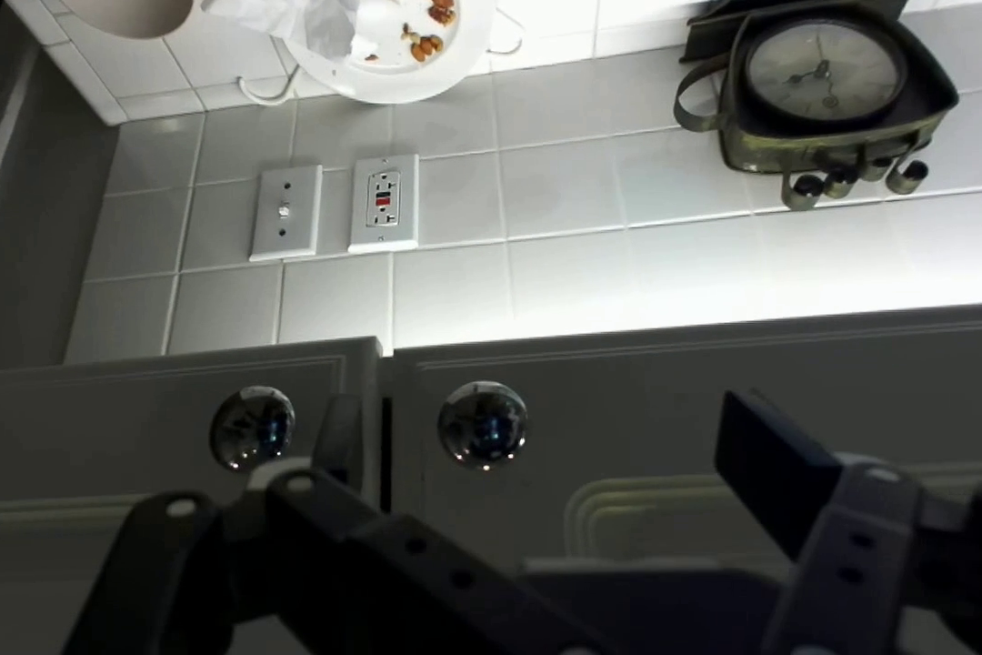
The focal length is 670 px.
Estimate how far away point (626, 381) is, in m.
0.234
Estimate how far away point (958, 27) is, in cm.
64.5
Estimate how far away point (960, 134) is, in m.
0.596
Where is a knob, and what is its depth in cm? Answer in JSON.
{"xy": [252, 428], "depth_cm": 22.9}
